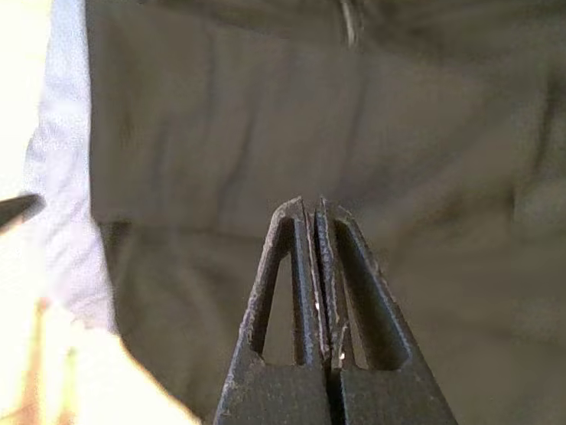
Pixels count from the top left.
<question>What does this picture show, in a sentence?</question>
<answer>It shows my closed gripper in front of a large dark piece of fabric, with some paler cloth and a bright surface on the left.</answer>
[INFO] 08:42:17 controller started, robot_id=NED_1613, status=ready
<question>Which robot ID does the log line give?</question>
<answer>The robot ID is NED_1613.</answer>
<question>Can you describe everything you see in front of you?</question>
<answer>My dark gripper fingers are closed together at the bottom of the view, in front of a large piece of dark, wrinkled fabric. A pale, bluish-white cloth shows along the left side, next to a very bright, washed-out area. A blurry dark object also pokes in from the left edge.</answer>
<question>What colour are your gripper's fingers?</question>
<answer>My gripper's fingers are dark grey to black.</answer>
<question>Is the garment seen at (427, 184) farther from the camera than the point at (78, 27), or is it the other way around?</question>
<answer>The point at (78, 27)</answer>
